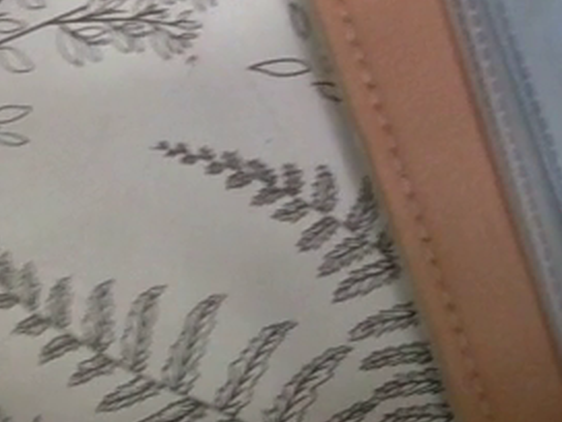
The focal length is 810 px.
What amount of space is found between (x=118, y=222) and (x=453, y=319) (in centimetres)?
4.6

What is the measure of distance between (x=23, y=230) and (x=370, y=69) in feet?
0.167

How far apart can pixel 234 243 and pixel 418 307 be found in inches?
1.00

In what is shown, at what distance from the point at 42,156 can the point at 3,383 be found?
0.031m

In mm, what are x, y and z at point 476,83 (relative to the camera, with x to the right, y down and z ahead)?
(25, -17, 107)

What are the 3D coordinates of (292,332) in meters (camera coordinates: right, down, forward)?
(0.001, 0.016, 0.107)

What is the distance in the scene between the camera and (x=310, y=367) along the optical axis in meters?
0.107

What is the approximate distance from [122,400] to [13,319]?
0.018 metres

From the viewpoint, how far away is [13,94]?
0.350 ft

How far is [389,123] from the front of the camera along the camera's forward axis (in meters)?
0.107

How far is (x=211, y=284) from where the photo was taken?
4.22 inches

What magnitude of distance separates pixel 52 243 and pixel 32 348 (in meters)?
0.014

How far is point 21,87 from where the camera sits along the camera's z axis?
0.107 m

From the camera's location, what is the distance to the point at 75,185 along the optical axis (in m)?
0.107

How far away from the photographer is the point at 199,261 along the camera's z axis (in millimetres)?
107

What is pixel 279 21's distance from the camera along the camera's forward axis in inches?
4.24

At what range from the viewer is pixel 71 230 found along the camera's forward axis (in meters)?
0.107

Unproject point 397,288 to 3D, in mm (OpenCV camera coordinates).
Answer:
(15, 10, 108)
